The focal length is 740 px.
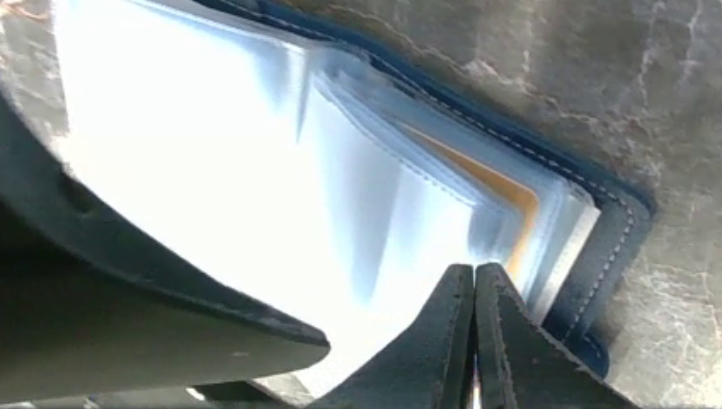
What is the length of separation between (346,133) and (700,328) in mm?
91

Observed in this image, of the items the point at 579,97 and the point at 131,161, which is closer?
the point at 579,97

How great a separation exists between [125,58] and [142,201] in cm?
5.2

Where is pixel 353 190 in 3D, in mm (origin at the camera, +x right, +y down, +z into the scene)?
(-1, -3, 178)

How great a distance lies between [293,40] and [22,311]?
81mm

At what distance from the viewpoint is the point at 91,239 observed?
0.126 metres

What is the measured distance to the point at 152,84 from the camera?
0.196 meters

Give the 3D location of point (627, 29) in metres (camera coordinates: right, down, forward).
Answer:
(0.050, -0.033, 0.132)

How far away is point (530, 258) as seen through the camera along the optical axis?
15.8cm

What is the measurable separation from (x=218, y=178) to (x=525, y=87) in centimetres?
9.4

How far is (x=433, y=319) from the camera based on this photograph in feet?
0.356

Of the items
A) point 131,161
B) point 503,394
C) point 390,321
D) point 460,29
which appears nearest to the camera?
point 503,394

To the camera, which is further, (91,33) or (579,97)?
(91,33)

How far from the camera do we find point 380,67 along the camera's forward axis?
0.171 m

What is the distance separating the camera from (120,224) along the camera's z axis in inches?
5.36

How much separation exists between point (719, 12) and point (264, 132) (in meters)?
0.113

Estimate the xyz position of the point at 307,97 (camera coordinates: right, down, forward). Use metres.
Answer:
(-0.012, -0.025, 0.178)

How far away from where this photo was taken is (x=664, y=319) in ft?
0.520

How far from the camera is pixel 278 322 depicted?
0.164m

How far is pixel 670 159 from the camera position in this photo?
13.9 centimetres

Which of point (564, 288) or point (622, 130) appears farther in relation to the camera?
point (564, 288)

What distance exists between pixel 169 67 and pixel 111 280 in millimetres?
79

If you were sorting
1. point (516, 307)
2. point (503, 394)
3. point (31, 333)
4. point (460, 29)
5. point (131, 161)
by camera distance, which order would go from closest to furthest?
point (503, 394), point (516, 307), point (31, 333), point (460, 29), point (131, 161)
